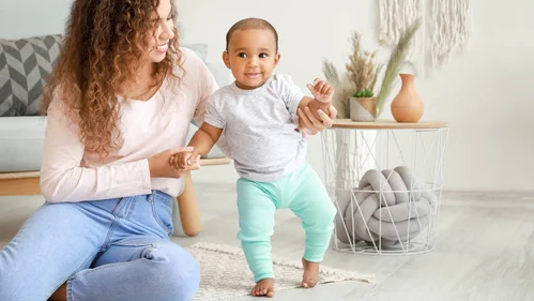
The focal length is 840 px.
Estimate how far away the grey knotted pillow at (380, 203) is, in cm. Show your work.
Endpoints: (335, 203), (437, 203)
True size ~ 28.9 cm
Apparent size = 437 - 335 = 102 px
Depth = focal length * true size / apparent size = 840 * 28.9 / 102 = 238.0 cm
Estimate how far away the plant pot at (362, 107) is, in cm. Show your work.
Endpoints: (349, 109), (375, 109)
True size ~ 7.5 cm
Apparent size = 375 - 349 = 26 px
Depth = focal length * true size / apparent size = 840 * 7.5 / 26 = 242.3 cm
